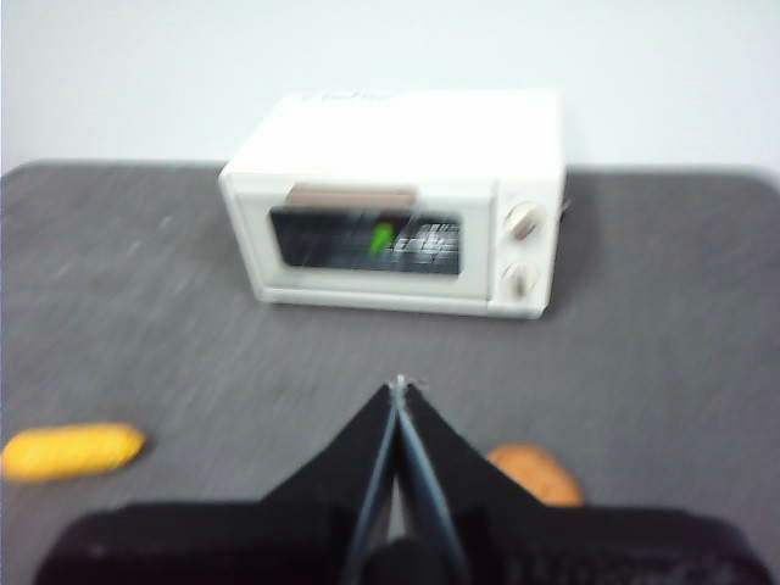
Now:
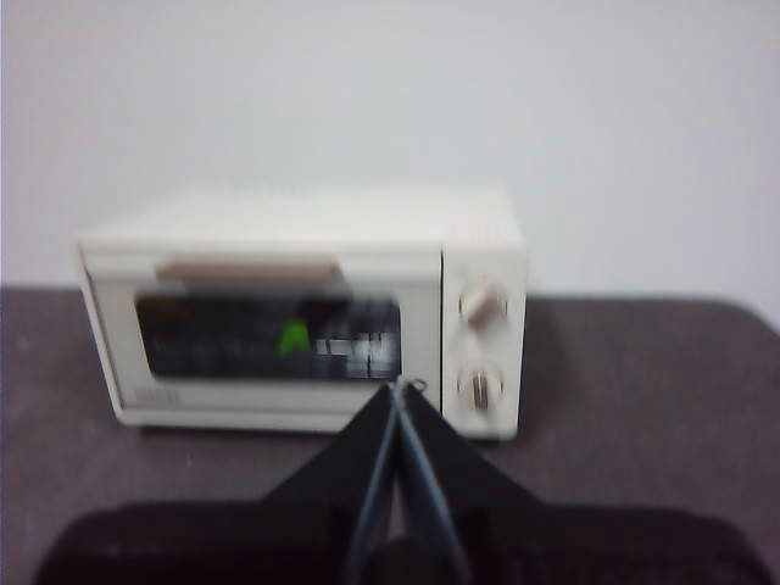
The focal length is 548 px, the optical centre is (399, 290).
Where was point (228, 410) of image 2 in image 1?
[337, 287]
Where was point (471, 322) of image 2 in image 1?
[515, 234]
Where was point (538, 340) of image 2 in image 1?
[578, 219]
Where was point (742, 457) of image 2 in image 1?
[722, 325]
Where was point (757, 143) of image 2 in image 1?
out of view
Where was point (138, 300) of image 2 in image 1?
[272, 214]
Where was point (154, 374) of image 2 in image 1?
[283, 266]
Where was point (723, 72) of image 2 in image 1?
out of view
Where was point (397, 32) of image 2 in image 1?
out of view
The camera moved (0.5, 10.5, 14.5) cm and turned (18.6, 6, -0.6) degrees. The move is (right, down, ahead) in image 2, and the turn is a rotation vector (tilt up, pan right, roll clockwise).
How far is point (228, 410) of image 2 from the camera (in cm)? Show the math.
Same point in image 1: (337, 287)
Lens distortion: small
Corrected for the turn = (337, 287) rotated by (-18.6, -6, 0.6) degrees = (272, 472)
Parallax in y = 472 - 410 = 62 px
Pixels from centre = 472 - 290 = 182 px
Depth = (focal length * move down - pixels from centre * move ahead) / parallax = (548 * 10.5 - 182 * 14.5) / 62 = (5754 - 2639) / 62 = 3115 / 62 = 50.2 cm
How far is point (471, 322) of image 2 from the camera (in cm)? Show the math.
Same point in image 1: (515, 234)
Lens distortion: small
Corrected for the turn = (515, 234) rotated by (-18.6, -6, 0.6) degrees = (457, 415)
Parallax in y = 415 - 322 = 93 px
Pixels from centre = 415 - 290 = 125 px
Depth = (focal length * move down - pixels from centre * move ahead) / parallax = (548 * 10.5 - 125 * 14.5) / 93 = (5754 - 1812.5) / 93 = 3941.5 / 93 = 42.4 cm
